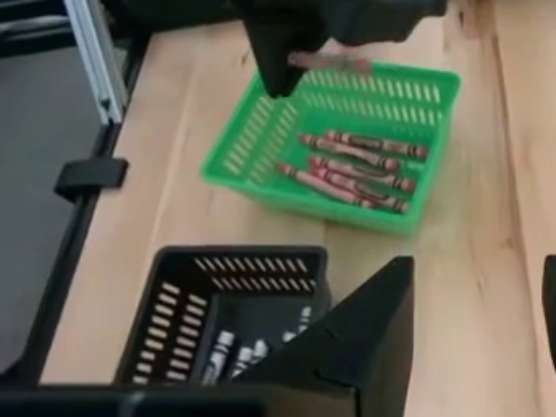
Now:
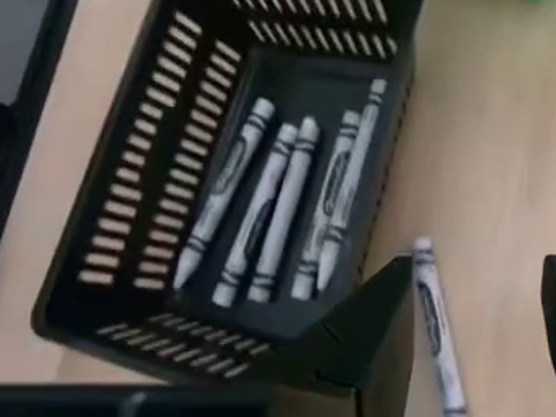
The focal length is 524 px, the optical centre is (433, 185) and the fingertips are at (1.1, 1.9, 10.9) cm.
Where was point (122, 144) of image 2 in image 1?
[132, 374]
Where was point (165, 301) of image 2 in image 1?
out of view
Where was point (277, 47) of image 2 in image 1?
[232, 292]
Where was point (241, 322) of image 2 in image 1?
out of view
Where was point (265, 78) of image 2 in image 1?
[225, 316]
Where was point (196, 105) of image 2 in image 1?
[177, 343]
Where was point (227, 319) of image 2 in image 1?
out of view
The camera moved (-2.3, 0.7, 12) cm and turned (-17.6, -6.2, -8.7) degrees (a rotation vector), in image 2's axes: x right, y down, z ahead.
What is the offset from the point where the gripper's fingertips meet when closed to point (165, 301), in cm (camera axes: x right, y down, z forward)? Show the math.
Same point in image 1: out of view, so can't triangulate
Depth ≈ 22.4 cm
Right of the camera = (x − centre x) × depth / focal length = (165 − 433) × 22.4 / 524 = -11.5 cm
Down from the camera = (y − centre y) × depth / focal length = (301 − 185) × 22.4 / 524 = 5.0 cm
From the fingertips = (right, down, depth) − fingertips = (-11.5, 5.0, 22.4) − (1.1, 1.9, 10.9) = (-12.6, 3.1, 11.5) cm
Is that point where the fingertips would close? no
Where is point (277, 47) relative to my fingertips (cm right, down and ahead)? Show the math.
Same point in image 1: (232, 292)
Lens distortion: small
Corrected for the turn = (232, 292) rotated by (17.6, 6.2, 8.7) degrees = (295, 103)
Disparity in y = 103 − 47 = 56 px
Pixels from centre = 103 − 185 = -82 px
Depth = (focal length × move down − pixels from centre × move ahead) / disparity = (524 × 0.7 − (-82) × 12) / 56 = (366.8 − (-984)) / 56 = 1350.8 / 56 = 24.1 cm
Right of the camera = (x − centre x) × depth / focal length = (277 − 433) × 24.1 / 524 = -7.2 cm
Down from the camera = (y − centre y) × depth / focal length = (47 − 185) × 24.1 / 524 = -6.3 cm
From the fingertips = (right, down, depth) − fingertips = (-7.2, -6.3, 24.1) − (1.1, 1.9, 10.9) = (-8.3, -8.2, 13.2) cm
Is that point where the fingertips would close? no
